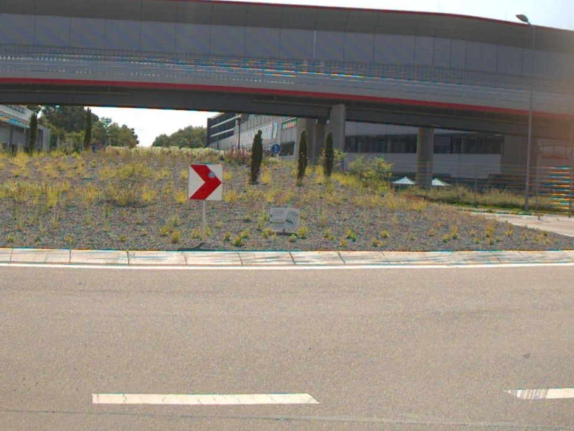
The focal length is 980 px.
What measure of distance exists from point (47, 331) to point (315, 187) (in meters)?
16.4

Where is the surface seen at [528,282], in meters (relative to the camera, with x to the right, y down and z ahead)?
(3.12, 0.82, 13.23)

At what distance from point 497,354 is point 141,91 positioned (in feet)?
174

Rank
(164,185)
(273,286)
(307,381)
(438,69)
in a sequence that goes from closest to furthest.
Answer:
(307,381) → (273,286) → (164,185) → (438,69)

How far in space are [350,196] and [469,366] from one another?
14597 mm

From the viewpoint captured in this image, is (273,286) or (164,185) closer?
(273,286)

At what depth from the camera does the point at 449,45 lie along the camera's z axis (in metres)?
72.8

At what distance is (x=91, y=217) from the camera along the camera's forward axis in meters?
16.1

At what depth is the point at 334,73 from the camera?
71.4 meters

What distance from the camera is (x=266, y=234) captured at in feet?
52.1

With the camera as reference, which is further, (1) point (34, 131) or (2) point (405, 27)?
(2) point (405, 27)

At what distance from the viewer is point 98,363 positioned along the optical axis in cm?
705

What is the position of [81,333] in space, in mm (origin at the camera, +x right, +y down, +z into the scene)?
(-1727, 950, 8230)

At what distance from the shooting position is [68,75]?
56.7 meters

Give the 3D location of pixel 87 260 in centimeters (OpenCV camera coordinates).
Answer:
(-266, 58, 1298)

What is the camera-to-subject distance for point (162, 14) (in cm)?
6875

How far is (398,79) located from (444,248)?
56.8 m

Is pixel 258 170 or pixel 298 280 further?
pixel 258 170

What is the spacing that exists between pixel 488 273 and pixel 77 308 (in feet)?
21.7

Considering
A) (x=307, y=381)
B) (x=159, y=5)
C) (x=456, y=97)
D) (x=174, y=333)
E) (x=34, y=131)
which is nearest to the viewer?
(x=307, y=381)

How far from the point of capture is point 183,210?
1791 centimetres

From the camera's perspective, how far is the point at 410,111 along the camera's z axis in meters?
61.3

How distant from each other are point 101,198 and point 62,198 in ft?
2.92
